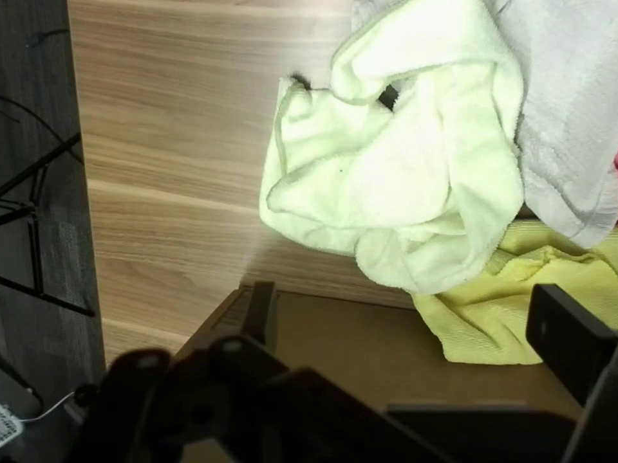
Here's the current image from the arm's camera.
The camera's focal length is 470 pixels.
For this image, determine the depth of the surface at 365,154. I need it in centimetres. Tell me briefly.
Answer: 35.1 centimetres.
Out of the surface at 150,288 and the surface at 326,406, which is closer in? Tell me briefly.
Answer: The surface at 326,406 is the nearer one.
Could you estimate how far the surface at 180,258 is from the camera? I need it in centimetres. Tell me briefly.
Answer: Roughly 48.9 centimetres from the viewpoint.
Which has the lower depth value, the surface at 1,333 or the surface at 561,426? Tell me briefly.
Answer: Should be the surface at 561,426.
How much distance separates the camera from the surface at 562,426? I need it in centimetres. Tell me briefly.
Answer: Looks like 9.0 centimetres.
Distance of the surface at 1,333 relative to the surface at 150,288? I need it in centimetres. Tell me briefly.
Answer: Just about 155.7 centimetres.
